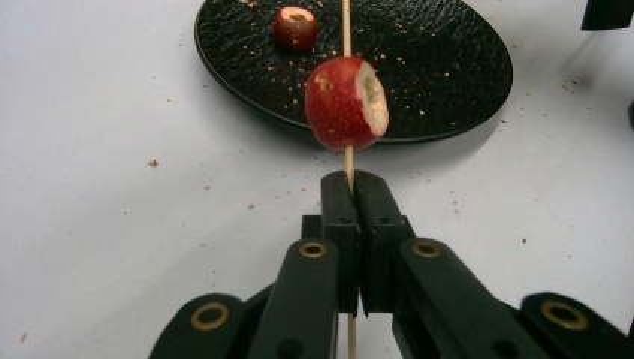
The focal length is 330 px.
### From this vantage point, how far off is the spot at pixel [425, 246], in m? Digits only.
0.072

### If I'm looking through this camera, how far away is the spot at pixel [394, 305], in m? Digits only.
0.077

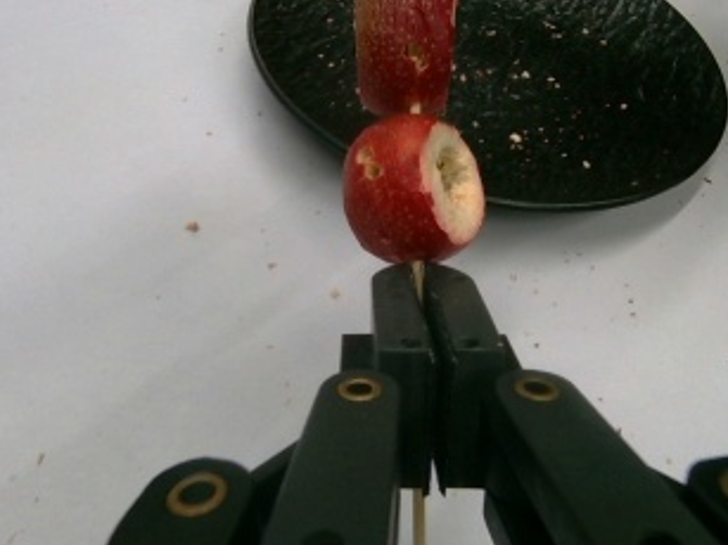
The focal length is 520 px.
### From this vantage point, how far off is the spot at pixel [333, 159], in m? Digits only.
0.206

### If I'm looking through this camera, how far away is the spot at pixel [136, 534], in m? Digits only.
0.050

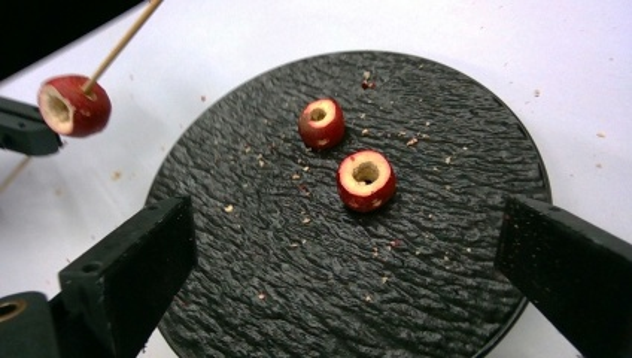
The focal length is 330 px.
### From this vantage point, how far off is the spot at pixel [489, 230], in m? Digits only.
0.142

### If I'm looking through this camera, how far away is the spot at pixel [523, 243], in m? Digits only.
0.080

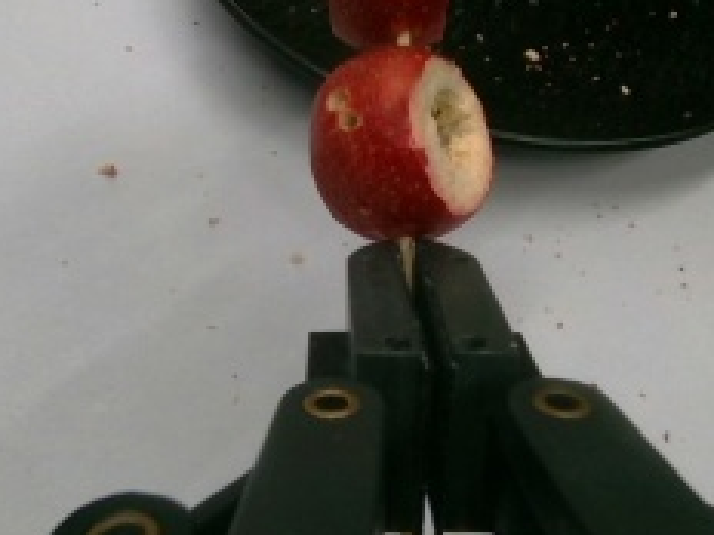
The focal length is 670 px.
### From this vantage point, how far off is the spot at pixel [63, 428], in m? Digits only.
0.140

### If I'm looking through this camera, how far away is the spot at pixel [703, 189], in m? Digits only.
0.200

